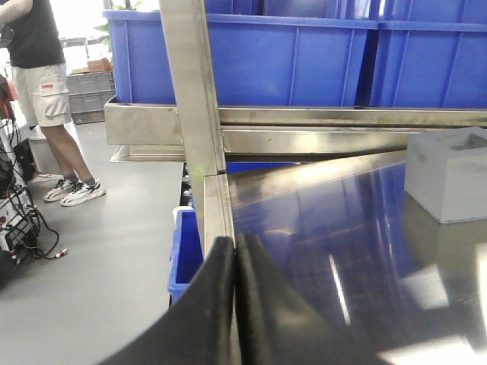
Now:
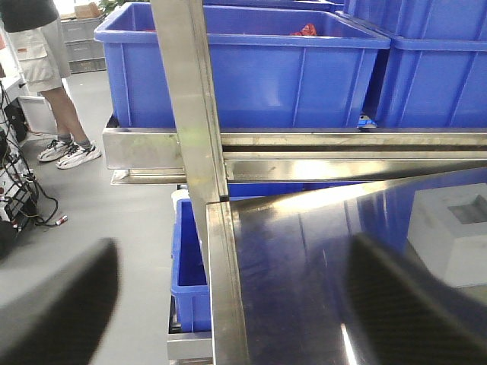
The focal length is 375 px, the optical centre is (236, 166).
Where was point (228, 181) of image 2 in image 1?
[226, 154]
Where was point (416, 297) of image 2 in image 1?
on the gripper
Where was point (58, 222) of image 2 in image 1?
[58, 255]
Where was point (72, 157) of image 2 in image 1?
[77, 194]
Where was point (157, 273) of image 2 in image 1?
[156, 302]
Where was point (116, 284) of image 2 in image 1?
on the gripper
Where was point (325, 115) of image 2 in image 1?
[320, 97]
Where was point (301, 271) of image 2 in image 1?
[298, 214]
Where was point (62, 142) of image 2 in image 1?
[68, 181]
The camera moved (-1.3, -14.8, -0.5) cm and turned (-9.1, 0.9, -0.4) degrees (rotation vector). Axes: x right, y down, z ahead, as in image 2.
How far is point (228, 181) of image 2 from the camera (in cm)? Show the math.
In image 1: (226, 154)
Lens distortion: small
Without the rotation = (226, 154) rotated by (9.1, -0.9, 0.4) degrees = (220, 93)
Parallax in y = 93 − 181 = -88 px
Pixels from centre = 93 − 166 = -73 px
Depth = (focal length × move down − pixels from centre × move ahead) ÷ parallax = (375 × (-14.8) − (-73) × (-0.5)) ÷ (-88) = (-5550 − 36.5) ÷ (-88) = -5586.5 ÷ (-88) = 63.5 cm
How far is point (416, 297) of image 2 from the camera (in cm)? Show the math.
In image 1: it moves with the camera, so can't triangulate
Depth ≈ 8.5 cm
